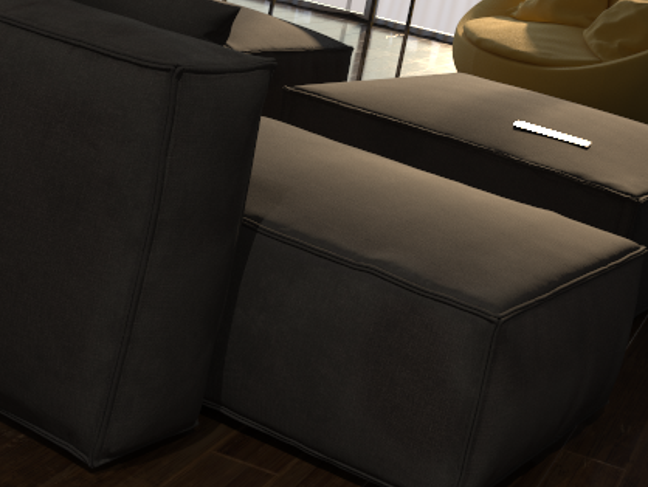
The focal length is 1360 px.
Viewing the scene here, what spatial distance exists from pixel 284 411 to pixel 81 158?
0.58 meters

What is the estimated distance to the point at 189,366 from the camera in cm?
231

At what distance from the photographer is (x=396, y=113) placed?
3571 millimetres

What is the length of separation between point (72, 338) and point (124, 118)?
0.37 m

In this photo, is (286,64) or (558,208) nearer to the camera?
(558,208)

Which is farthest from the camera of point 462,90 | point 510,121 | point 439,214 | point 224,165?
point 462,90

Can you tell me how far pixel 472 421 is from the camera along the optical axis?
2.24 meters

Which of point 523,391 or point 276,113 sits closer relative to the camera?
point 523,391

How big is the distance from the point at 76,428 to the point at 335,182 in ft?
2.25

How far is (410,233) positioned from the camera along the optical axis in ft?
7.99

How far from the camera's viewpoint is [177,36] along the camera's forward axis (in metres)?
2.25

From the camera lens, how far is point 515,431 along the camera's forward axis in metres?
2.31

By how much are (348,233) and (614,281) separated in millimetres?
576

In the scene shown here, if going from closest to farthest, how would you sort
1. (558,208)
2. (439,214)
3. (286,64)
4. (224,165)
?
(224,165)
(439,214)
(558,208)
(286,64)

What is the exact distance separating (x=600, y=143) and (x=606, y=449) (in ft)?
3.56

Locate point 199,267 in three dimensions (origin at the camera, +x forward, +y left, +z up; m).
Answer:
(2.24, 0.20, -0.04)

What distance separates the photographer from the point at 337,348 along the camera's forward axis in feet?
7.63

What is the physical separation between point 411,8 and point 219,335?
10.0 feet

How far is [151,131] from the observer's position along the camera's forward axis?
2114mm

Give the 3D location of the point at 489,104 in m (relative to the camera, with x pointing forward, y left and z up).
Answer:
(3.72, -0.45, 0.38)

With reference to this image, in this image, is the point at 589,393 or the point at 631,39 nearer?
the point at 589,393

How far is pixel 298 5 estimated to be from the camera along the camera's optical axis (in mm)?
8341

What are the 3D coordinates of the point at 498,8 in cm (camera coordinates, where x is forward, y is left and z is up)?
(637, -83, 111)
